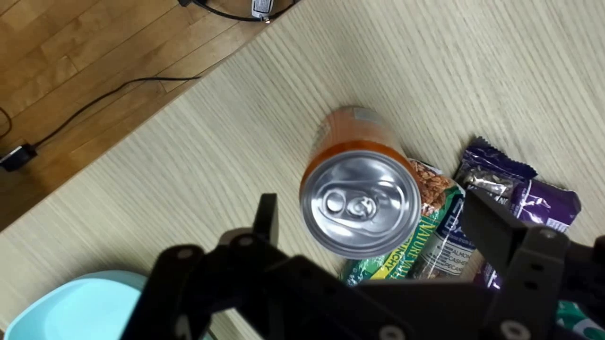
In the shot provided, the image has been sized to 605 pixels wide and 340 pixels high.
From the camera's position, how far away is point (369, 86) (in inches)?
9.30

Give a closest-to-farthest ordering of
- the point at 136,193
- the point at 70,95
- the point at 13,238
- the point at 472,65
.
the point at 472,65 → the point at 136,193 → the point at 13,238 → the point at 70,95

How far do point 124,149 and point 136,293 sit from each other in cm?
11.7

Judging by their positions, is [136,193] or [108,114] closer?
[136,193]

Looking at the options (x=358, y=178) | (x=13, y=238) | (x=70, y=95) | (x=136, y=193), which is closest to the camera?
(x=358, y=178)

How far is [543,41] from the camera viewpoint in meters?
0.217

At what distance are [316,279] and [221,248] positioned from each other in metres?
0.043

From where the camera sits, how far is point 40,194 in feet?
3.865

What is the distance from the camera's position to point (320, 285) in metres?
0.088

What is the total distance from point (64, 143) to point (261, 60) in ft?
3.762

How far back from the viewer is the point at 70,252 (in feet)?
1.008

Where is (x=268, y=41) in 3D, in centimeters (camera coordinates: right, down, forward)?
(-2.5, -8.7, 23.2)

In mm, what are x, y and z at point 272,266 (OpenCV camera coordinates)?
(-9, 27, 97)

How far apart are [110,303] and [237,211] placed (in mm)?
153

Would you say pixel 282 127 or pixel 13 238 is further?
pixel 13 238

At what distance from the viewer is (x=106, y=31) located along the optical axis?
99.2 cm

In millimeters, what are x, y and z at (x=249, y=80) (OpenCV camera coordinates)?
(-39, -63, 243)

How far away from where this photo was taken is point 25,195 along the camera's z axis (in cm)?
118.6

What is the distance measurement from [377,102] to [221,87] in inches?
4.32

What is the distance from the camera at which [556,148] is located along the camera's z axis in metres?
0.238

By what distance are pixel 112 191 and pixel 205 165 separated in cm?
8.4

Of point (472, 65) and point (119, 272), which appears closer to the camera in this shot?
point (472, 65)

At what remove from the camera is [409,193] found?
0.156 metres
